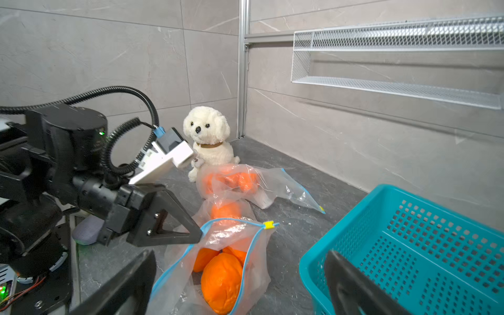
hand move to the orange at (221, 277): Left 3.6 cm, then down 19.1 cm, then forward 10.6 cm
